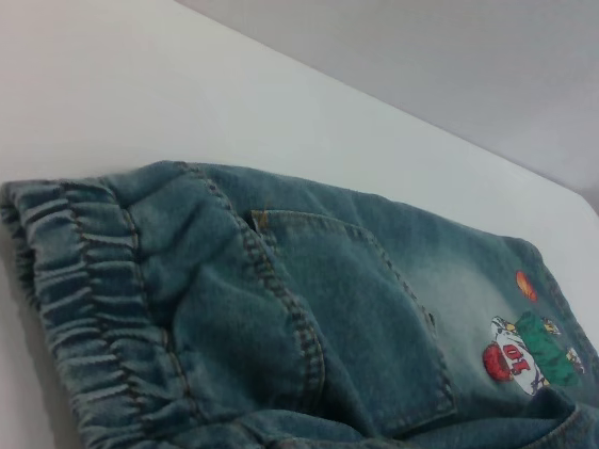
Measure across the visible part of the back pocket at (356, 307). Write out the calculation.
Physical size ≈ 12.6 cm
Opposite edges: (323, 216), (403, 431)
Size in the image = √((403 - 323)² + (431 - 216)²) = 229 px
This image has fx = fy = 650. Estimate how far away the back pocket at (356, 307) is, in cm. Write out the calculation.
Distance from the camera = focal length · physical size / size in the image = 650 · 12.6 / 229 = 35.8 cm
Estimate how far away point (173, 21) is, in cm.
39.3
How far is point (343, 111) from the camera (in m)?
0.495
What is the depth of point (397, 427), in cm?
33.1
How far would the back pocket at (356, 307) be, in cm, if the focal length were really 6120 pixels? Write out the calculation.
Distance from the camera = focal length · physical size / size in the image = 6120 · 12.6 / 229 = 336.7 cm
